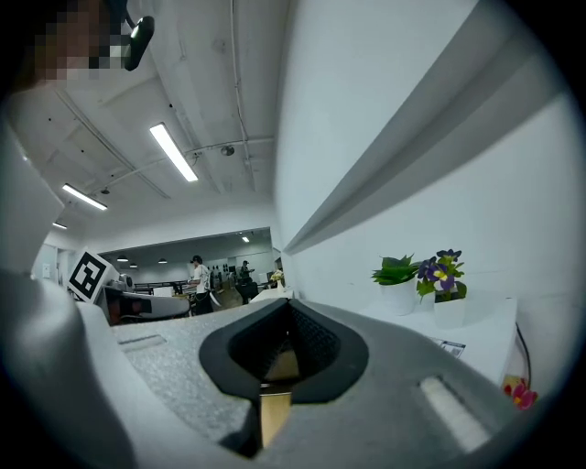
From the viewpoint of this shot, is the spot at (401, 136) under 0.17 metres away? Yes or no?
no
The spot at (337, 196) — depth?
0.67 metres
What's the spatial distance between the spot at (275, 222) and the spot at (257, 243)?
1.63 metres
